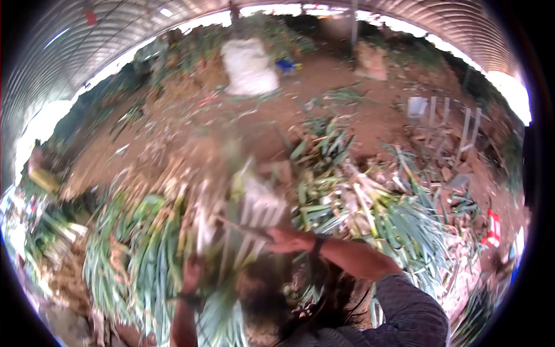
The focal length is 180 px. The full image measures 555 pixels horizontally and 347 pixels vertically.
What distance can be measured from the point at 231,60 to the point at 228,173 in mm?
1277

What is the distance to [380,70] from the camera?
1.86m

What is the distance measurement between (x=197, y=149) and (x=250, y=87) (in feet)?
3.88

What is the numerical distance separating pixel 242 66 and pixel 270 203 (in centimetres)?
136.6

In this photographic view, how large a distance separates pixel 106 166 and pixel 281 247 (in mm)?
2293

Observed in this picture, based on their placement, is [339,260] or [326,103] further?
[326,103]

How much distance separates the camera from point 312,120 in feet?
4.69

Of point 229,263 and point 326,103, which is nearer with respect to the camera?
point 229,263

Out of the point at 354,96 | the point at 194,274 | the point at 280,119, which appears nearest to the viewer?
the point at 194,274

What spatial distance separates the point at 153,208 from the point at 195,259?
34.8 cm

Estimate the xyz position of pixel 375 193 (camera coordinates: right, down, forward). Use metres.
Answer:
(0.590, 0.145, 0.820)

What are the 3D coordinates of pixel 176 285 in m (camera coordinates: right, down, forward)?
(-0.302, 0.402, 0.445)

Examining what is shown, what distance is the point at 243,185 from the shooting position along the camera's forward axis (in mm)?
754

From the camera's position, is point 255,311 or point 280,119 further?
point 280,119

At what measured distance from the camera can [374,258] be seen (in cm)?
30.3

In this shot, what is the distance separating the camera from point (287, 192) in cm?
72.6

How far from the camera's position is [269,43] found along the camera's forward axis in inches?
76.21

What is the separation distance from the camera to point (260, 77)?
178.1 centimetres

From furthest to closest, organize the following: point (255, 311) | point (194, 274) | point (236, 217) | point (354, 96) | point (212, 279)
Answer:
point (354, 96) > point (236, 217) > point (212, 279) > point (194, 274) > point (255, 311)

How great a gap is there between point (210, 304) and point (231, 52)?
1.81m

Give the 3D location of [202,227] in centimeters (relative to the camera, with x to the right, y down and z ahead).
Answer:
(-21.3, 20.4, 54.8)

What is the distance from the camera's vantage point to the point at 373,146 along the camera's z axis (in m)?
1.22

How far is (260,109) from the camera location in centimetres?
159.3
